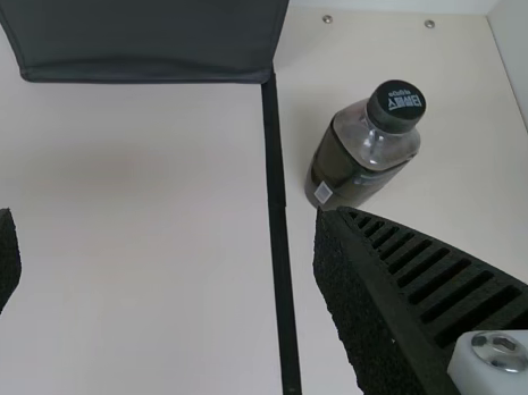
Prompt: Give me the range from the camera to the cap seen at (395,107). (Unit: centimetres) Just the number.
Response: 33.0

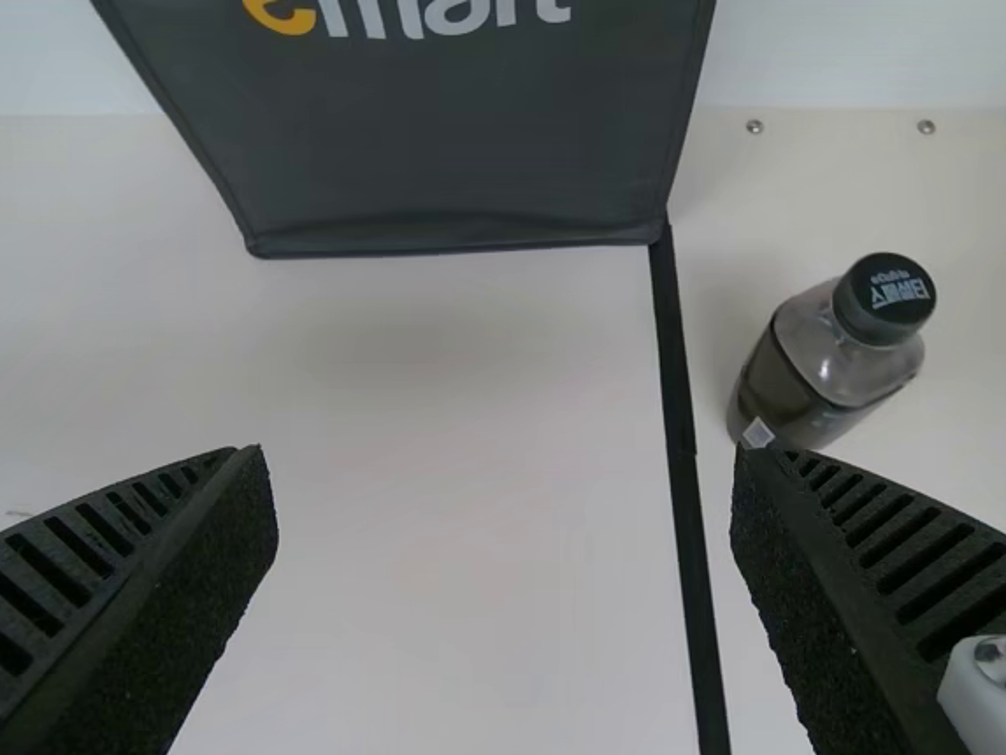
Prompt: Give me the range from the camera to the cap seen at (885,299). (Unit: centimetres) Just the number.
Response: 29.5

